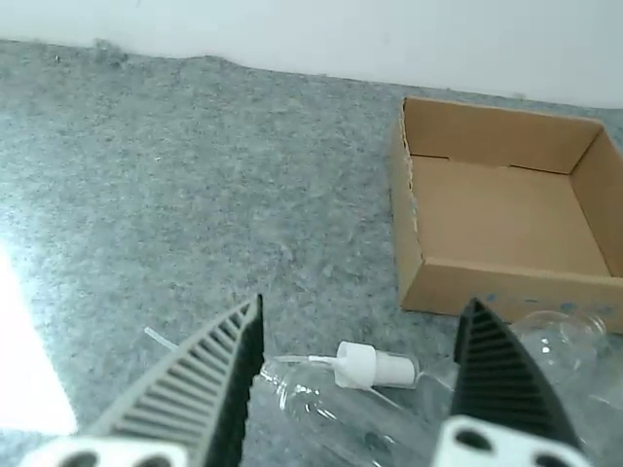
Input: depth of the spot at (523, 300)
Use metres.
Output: Depth: 0.259 metres.
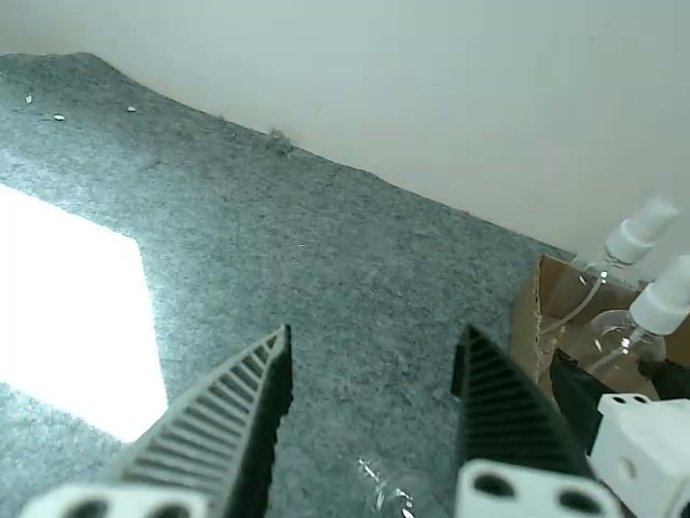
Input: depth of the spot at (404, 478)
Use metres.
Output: Depth: 0.263 metres.
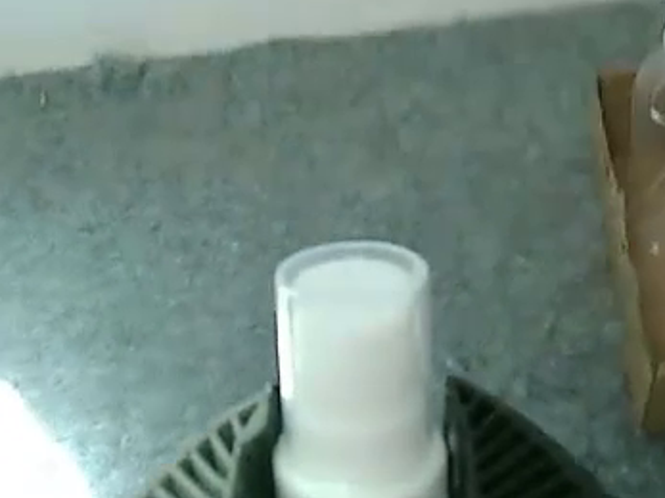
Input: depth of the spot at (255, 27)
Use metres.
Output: Depth: 0.528 metres.
